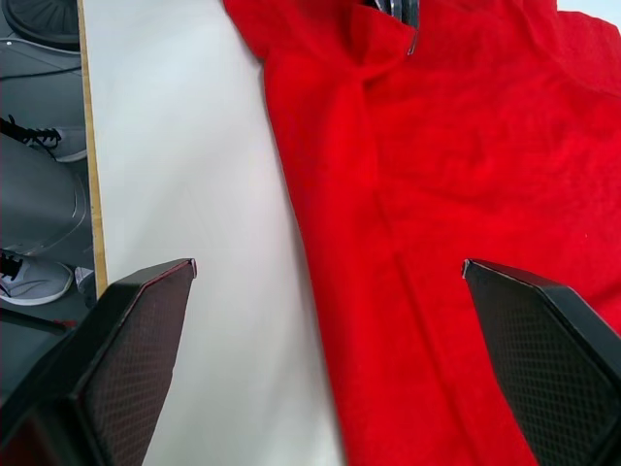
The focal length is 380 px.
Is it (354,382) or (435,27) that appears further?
(435,27)

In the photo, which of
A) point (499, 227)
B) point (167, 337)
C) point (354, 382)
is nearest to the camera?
point (167, 337)

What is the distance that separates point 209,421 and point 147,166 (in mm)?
123

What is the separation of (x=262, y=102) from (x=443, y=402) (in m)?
0.18

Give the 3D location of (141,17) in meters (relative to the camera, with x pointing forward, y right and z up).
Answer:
(0.246, -0.109, 0.141)

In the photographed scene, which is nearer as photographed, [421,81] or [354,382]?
[354,382]

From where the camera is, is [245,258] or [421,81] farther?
[421,81]

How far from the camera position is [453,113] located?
26.1cm

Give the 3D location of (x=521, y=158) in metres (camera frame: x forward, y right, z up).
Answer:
(0.257, 0.144, 0.052)

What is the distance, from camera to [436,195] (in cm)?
22.7

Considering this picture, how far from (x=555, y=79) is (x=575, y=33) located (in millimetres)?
66

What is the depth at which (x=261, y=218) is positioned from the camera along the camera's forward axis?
18.5 cm

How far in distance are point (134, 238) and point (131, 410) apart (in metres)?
0.12

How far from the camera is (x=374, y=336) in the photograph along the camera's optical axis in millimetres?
171

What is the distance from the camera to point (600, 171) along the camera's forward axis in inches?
10.55

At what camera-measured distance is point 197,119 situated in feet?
0.69

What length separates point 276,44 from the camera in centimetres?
24.3

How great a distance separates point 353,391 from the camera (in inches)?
6.15

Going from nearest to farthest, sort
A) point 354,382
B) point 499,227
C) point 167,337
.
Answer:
1. point 167,337
2. point 354,382
3. point 499,227

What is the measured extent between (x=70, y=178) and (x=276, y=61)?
269 mm

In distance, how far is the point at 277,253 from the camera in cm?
17.7

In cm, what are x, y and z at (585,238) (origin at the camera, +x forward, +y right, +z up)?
(24.2, 17.7, -0.2)

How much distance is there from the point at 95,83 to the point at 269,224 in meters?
0.13
